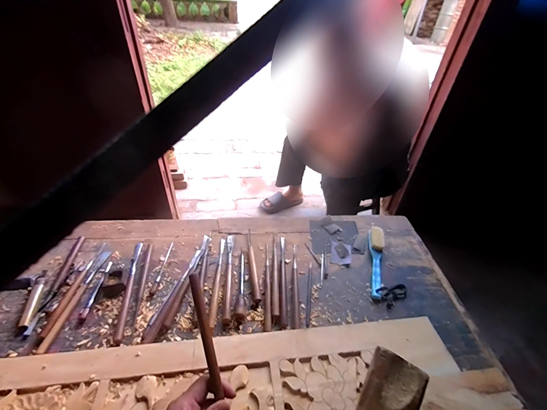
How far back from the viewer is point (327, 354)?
20.32 inches

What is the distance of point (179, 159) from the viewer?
6.532 ft

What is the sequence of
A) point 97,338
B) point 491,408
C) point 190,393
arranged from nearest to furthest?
point 190,393
point 491,408
point 97,338

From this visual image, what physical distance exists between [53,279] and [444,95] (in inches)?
60.34

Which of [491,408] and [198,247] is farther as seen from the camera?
[198,247]

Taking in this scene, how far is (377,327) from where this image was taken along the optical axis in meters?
0.605

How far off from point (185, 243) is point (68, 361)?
34.7 cm

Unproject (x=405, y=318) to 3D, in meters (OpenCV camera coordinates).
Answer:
(0.289, 0.249, 0.606)

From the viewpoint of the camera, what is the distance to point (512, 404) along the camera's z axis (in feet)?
1.515

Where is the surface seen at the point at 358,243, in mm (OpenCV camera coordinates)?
(243, 109, 785)

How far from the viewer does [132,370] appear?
0.480 metres

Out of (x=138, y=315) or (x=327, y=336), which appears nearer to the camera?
(x=327, y=336)

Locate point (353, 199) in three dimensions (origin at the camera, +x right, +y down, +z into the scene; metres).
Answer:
(0.436, -0.032, 1.484)

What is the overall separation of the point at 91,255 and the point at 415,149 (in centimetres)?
138.7

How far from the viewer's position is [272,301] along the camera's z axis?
0.635 metres

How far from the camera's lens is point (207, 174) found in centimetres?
191.6

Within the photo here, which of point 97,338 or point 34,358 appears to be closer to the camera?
point 34,358

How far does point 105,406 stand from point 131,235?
0.440 meters

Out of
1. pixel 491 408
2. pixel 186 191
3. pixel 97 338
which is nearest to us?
pixel 491 408

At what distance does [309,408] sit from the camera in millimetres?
453

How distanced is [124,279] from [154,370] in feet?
0.834

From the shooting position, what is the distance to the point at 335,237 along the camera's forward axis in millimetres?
801

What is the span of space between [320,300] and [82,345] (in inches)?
20.15
